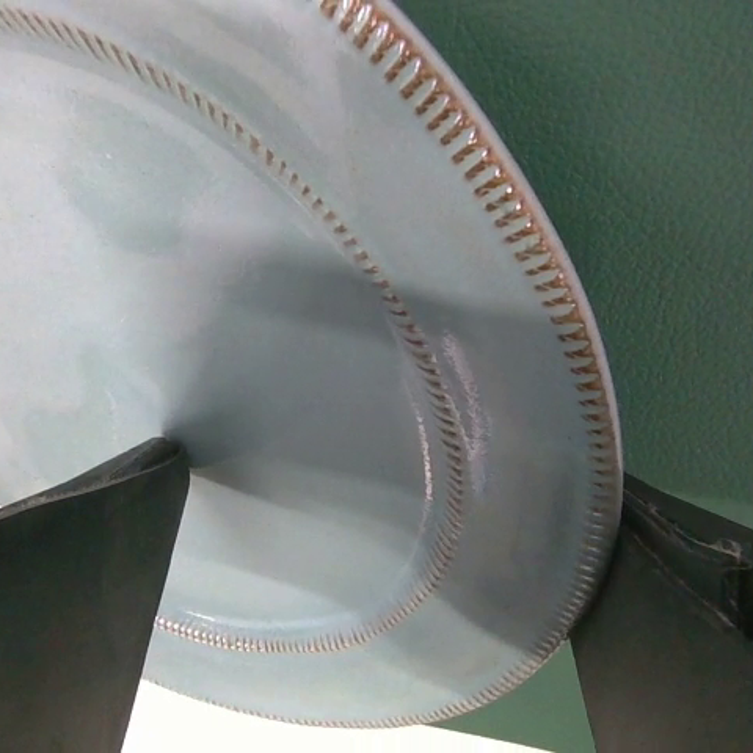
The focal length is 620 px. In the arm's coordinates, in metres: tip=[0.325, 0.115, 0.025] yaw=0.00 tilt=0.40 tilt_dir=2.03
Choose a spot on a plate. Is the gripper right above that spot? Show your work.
Plate: at (234, 228)
Going straight down, the gripper lands at: (360, 448)
Error right in the image ≈ -0.020 m
Error up in the image ≈ 0.058 m
Image right, in the arm's axes = (cos(yaw), sin(yaw)) = (cos(0.00), sin(0.00)) = (1.000, 0.000)
Image up, in the arm's axes = (-sin(yaw), cos(yaw)) = (0.000, 1.000)
Move = error right × image right + error up × image up = -0.020 × (1.000, 0.000) + 0.058 × (0.000, 1.000) = (-0.020, 0.058) m
Target = tip + move = (0.325, 0.115) + (-0.020, 0.058) = (0.305, 0.173) m
Length of the move = √((-0.020)² + 0.058²) = 0.061 m
Lined up (within 0.02 m)? 0.061 ≥ 0.02, so no
